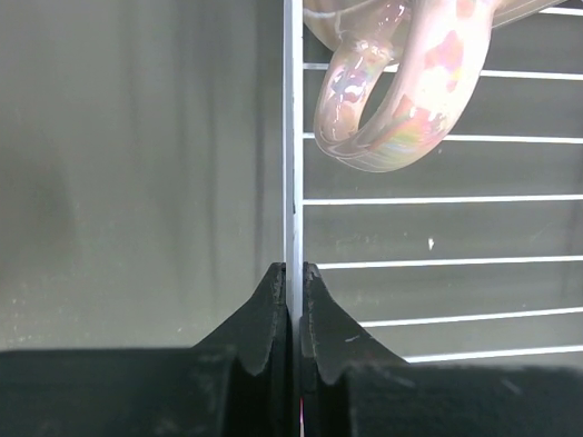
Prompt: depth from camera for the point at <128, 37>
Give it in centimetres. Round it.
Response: 19 centimetres

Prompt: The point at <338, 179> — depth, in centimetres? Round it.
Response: 23 centimetres

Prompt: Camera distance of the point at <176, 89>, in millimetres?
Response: 202 millimetres

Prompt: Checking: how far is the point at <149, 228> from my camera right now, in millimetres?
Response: 213 millimetres

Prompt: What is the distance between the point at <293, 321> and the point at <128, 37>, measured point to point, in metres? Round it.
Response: 0.16 metres

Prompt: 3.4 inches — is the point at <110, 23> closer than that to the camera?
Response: no

